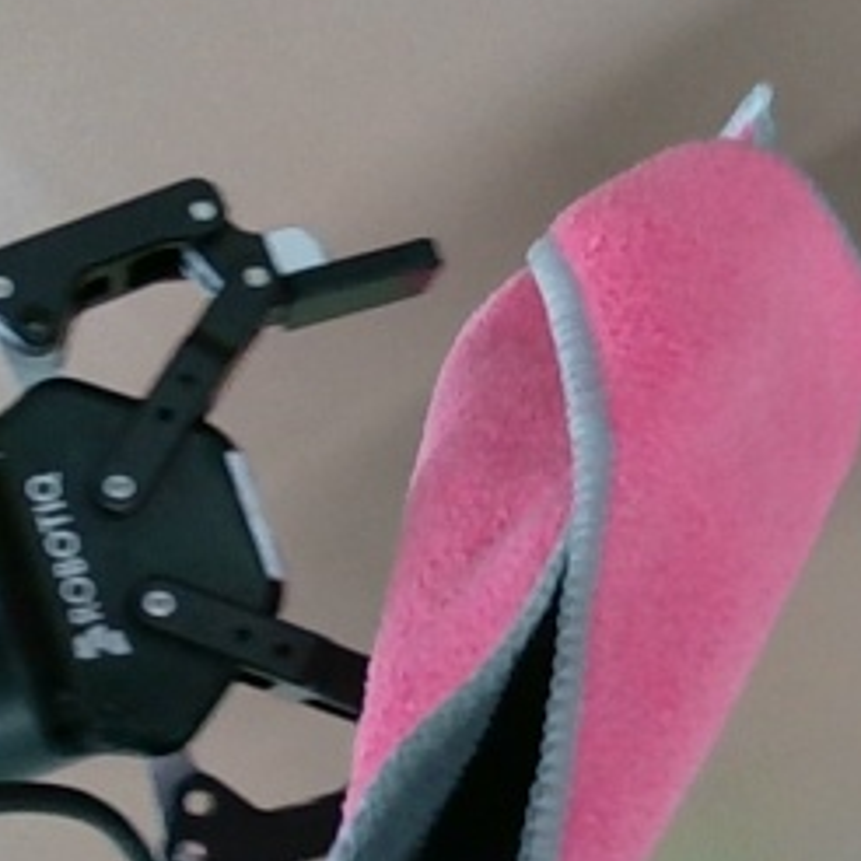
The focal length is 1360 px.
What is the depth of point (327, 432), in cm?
66.0
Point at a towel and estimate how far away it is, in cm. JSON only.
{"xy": [642, 537], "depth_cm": 15.6}
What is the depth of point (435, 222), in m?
0.581
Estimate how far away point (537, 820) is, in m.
0.152
